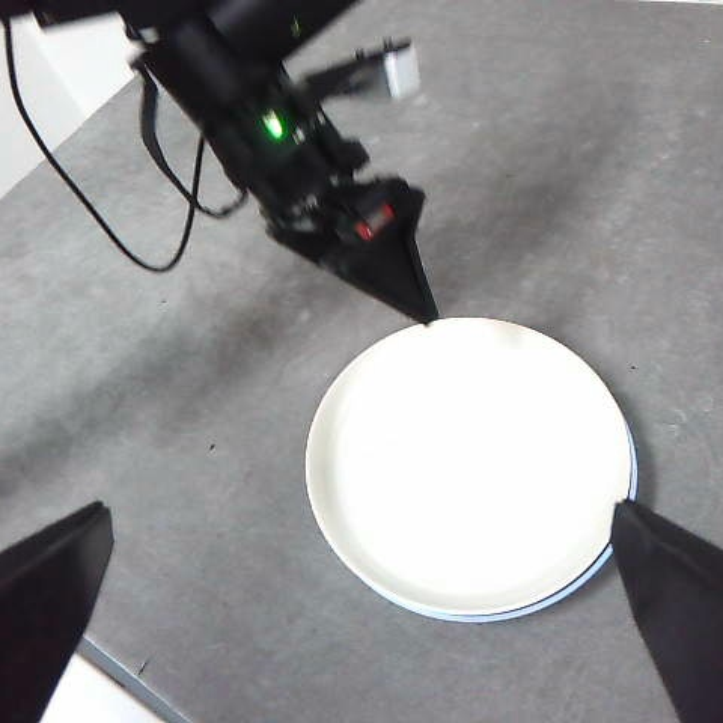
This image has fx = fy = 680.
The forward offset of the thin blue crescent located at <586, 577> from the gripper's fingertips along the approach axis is 0.210 metres.
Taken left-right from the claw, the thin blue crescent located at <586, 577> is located 0.127 metres to the right.
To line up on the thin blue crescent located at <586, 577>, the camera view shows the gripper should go down.
